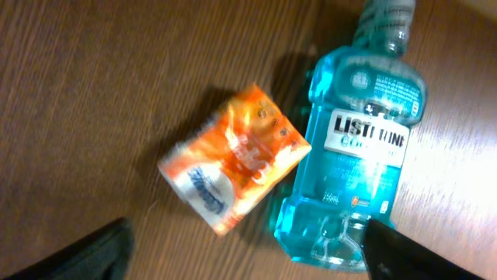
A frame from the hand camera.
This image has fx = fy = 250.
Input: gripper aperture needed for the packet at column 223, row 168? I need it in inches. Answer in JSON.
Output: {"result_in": 2}
